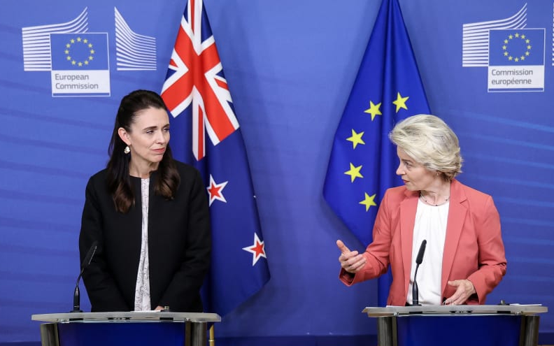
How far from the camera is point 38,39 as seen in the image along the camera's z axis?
14.3ft

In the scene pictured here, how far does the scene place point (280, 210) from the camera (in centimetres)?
451

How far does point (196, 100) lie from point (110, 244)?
128 cm

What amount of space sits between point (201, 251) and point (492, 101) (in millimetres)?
2105

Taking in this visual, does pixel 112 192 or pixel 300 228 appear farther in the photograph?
pixel 300 228

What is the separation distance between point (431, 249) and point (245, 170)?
1536mm

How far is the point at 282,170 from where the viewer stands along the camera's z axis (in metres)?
4.48

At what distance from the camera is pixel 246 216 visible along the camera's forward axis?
13.7 feet

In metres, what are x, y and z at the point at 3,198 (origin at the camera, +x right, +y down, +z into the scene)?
(-1.56, 0.15, 4.46)

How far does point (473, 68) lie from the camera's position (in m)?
4.37

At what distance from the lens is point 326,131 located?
443cm

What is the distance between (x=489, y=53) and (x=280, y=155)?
4.26 feet

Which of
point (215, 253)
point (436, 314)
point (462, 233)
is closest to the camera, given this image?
point (436, 314)

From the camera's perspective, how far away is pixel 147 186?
3.05 m

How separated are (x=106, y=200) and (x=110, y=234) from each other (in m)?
0.13

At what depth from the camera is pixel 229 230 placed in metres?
4.16

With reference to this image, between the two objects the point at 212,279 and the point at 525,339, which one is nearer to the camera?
the point at 525,339

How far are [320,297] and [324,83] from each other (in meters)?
1.25

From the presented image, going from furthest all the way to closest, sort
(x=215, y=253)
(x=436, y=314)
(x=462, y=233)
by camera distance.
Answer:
(x=215, y=253) → (x=462, y=233) → (x=436, y=314)

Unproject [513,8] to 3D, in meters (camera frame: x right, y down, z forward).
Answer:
(1.31, -0.91, 4.33)

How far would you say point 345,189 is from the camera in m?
4.26

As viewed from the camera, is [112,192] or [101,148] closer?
[112,192]

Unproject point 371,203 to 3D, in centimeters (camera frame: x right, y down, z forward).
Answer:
(52, 17, 424)
